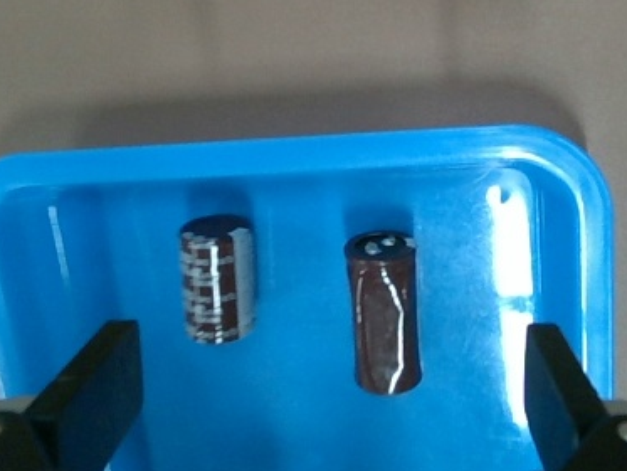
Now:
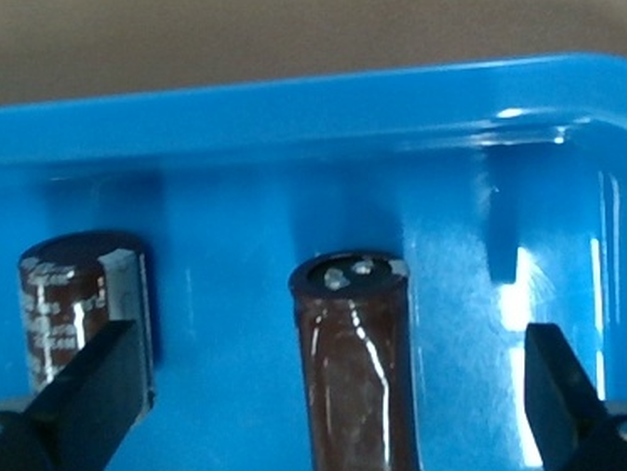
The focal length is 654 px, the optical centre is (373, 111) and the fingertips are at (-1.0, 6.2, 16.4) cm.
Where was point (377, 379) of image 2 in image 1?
[396, 309]
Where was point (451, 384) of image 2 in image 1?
[441, 315]
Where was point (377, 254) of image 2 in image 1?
[397, 234]
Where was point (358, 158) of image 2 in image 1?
[386, 177]
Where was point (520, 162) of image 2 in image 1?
[486, 180]
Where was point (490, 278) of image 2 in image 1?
[466, 250]
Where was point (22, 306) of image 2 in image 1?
[182, 261]
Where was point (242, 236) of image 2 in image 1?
[312, 220]
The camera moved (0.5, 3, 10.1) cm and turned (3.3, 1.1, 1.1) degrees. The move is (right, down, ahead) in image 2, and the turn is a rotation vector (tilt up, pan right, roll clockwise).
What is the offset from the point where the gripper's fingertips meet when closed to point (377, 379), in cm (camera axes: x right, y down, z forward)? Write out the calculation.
Same point in image 1: (396, 309)
Lens distortion: small
Without the rotation = (396, 309) rotated by (-3.3, -1.1, -1.1) degrees = (388, 350)
Shift in y = 350 - 379 = -29 px
Pixels from centre = 350 - 111 = 239 px
Depth = (focal length * move down - pixels from centre * move ahead) / shift = (654 * 3 - 239 * 10.1) / (-29) = (1962 - 2413.9) / (-29) = -451.9 / (-29) = 15.6 cm
Right of the camera = (x - centre x) * depth / focal length = (377 - 373) * 15.6 / 654 = 0.1 cm
Down from the camera = (y - centre y) * depth / focal length = (379 - 111) * 15.6 / 654 = 6.4 cm
Offset = (right, down, depth) - fingertips = (0.1, 6.4, 15.6) - (-1.0, 6.2, 16.4) = (1.1, 0.2, -0.8) cm
Would the fingertips close on that exact spot? yes
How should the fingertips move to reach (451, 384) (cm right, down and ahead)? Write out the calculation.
Same point in image 1: (441, 315)
Lens distortion: small
Without the rotation = (441, 315) rotated by (-3.3, -1.1, -1.1) degrees = (434, 355)
Shift in y = 355 - 384 = -29 px
Pixels from centre = 355 - 111 = 244 px
Depth = (focal length * move down - pixels from centre * move ahead) / shift = (654 * 3 - 244 * 10.1) / (-29) = (1962 - 2464.4) / (-29) = -502.4 / (-29) = 17.3 cm
Right of the camera = (x - centre x) * depth / focal length = (451 - 373) * 17.3 / 654 = 2.1 cm
Down from the camera = (y - centre y) * depth / focal length = (384 - 111) * 17.3 / 654 = 7.2 cm
Offset = (right, down, depth) - fingertips = (2.1, 7.2, 17.3) - (-1.0, 6.2, 16.4) = (3.1, 1.0, 0.9) cm
Would the fingertips close on that exact spot? maybe
